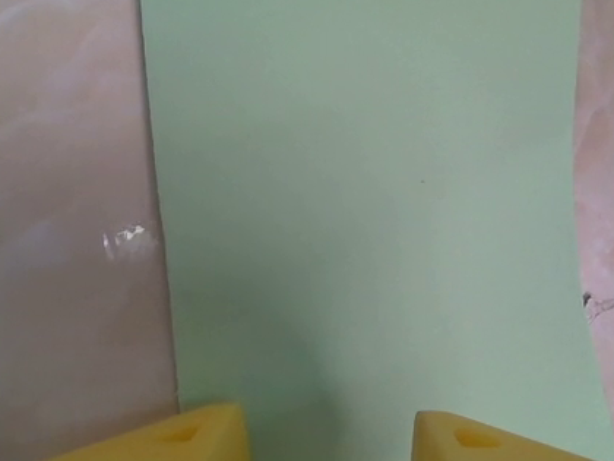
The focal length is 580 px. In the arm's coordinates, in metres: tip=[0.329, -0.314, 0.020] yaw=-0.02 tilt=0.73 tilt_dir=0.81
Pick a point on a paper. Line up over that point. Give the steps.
Paper: at (361, 148)
Where the gripper would land: (302, 423)
Gap right in the picture: about 0.011 m
Gap up in the picture: about 0.049 m
Picture right, in the arm's axes = (cos(yaw), sin(yaw)) = (cos(-0.02), sin(-0.02)) = (1.000, -0.020)
Picture up, in the arm's axes = (-sin(yaw), cos(yaw)) = (0.020, 1.000)
Move = gap right * picture right + gap up * picture up = 0.011 * (1.000, -0.020) + 0.049 * (0.020, 1.000) = (0.012, 0.049) m
Goal = tip + move = (0.329, -0.314) + (0.012, 0.049) = (0.341, -0.265) m
Distance to move = sqrt(0.012^2 + 0.049^2) = 0.050 m
Already lined up (within 0.02 m)? 0.050 >= 0.02, so no
